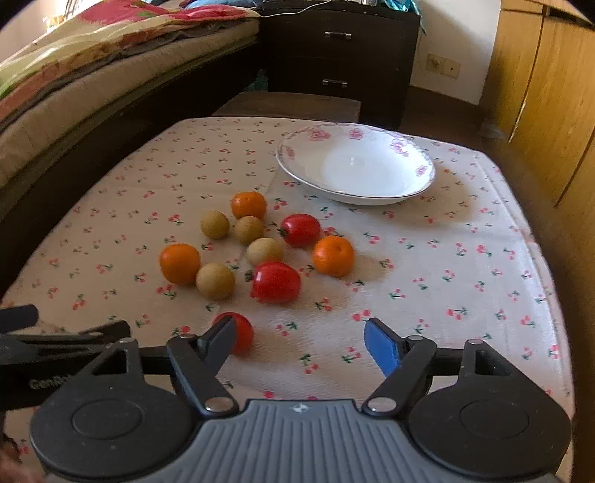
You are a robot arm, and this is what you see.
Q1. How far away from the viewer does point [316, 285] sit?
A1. 222 millimeters.

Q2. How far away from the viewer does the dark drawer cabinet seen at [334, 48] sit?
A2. 781 millimeters.

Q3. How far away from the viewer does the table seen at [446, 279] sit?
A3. 225 millimeters.

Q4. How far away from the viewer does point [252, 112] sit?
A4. 470 millimeters.

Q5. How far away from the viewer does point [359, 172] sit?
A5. 323 millimeters.

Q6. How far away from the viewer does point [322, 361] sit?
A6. 180 millimeters.

